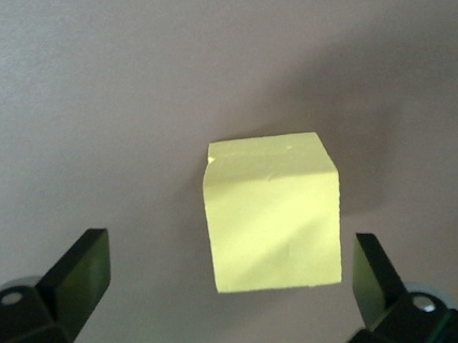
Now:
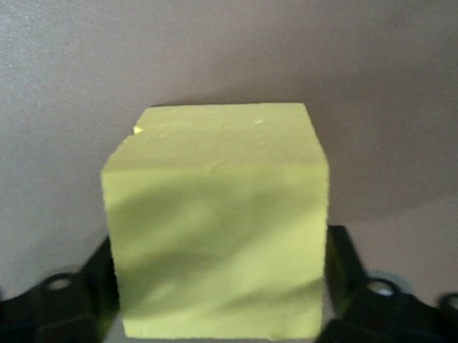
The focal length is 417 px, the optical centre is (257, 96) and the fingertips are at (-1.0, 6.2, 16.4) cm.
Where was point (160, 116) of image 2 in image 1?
[221, 148]
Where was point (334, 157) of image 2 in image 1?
[339, 167]
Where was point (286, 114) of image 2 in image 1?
[306, 140]
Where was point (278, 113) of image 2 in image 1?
[300, 140]
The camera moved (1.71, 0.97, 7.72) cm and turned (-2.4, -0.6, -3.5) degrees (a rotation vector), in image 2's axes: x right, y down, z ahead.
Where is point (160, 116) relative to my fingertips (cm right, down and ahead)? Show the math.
Same point in image 1: (221, 148)
Lens distortion: small
Without the rotation = (221, 148) rotated by (2.4, 0.6, 3.5) degrees = (223, 128)
Parallax in x = 223 - 160 = 63 px
Pixels from centre = 223 - 257 = -34 px
Depth = (focal length * move right - pixels from centre * move ahead) / parallax = (417 * 1.71 - (-34) * 7.72) / 63 = (713.07 - (-262.48)) / 63 = 975.55 / 63 = 15.5 cm
Right of the camera = (x - centre x) * depth / focal length = (160 - 257) * 15.5 / 417 = -3.6 cm
Down from the camera = (y - centre y) * depth / focal length = (116 - 96) * 15.5 / 417 = 0.7 cm
From the fingertips = (right, down, depth) - fingertips = (-3.6, 0.7, 15.5) - (-1.0, 6.2, 16.4) = (-2.6, -5.5, -0.9) cm
Between the fingers? no
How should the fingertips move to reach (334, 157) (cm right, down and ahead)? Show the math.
Same point in image 1: (339, 167)
Lens distortion: small
Without the rotation = (339, 167) rotated by (2.4, 0.6, 3.5) degrees = (339, 154)
Parallax in x = 339 - 334 = 5 px, too small to triangulate
Depth: about 17.2 cm
Right of the camera = (x - centre x) * depth / focal length = (334 - 257) * 17.2 / 417 = 3.2 cm
Down from the camera = (y - centre y) * depth / focal length = (157 - 96) * 17.2 / 417 = 2.5 cm
From the fingertips = (right, down, depth) - fingertips = (3.2, 2.5, 17.2) - (-1.0, 6.2, 16.4) = (4.2, -3.7, 0.8) cm
Between the fingers? no
